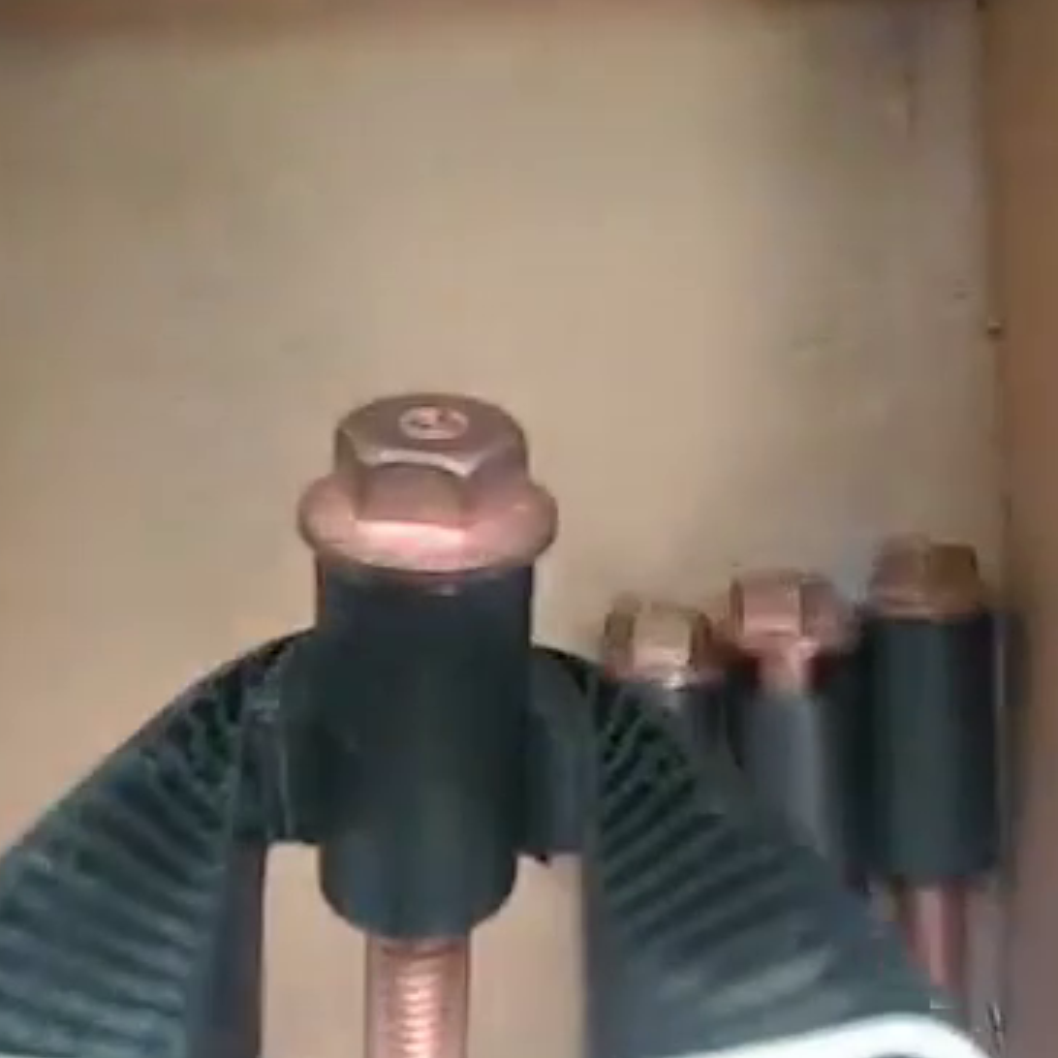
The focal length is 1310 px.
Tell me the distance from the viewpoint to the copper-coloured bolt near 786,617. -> 7.2 in, roughly.
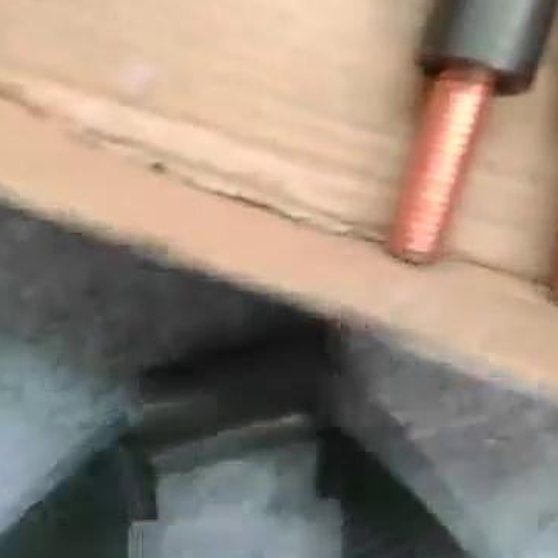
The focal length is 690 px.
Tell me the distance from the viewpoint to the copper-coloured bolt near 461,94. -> 4.3 in, roughly.
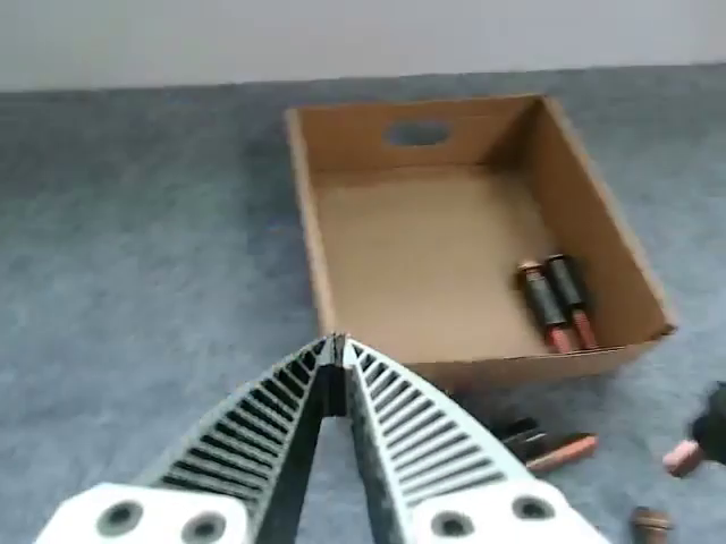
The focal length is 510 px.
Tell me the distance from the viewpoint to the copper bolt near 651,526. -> 10.6 in, roughly.
